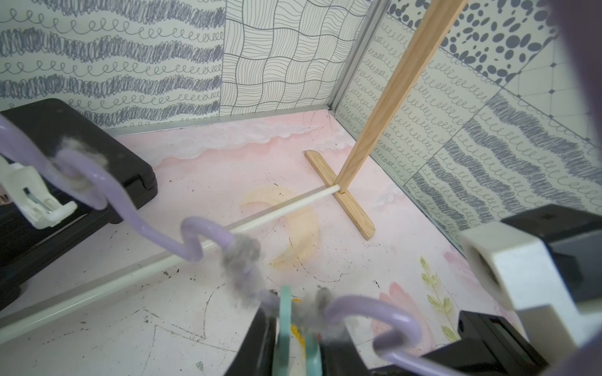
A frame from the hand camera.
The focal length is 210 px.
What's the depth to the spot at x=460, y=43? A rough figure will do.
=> 17 in.
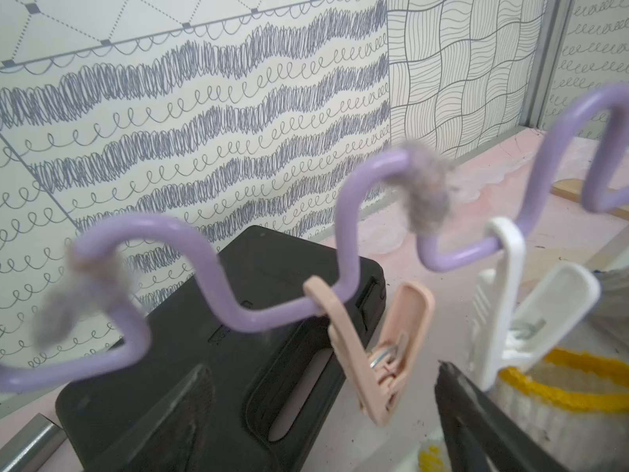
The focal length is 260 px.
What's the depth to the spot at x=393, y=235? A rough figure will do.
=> 15 in.
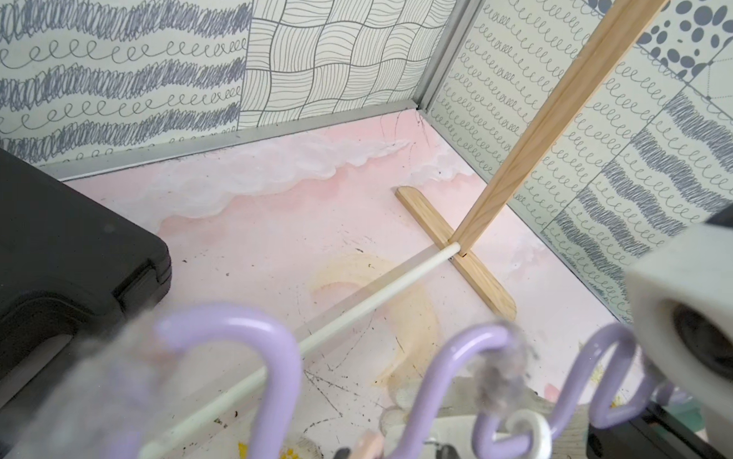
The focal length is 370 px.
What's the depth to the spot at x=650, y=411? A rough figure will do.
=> 5 in.
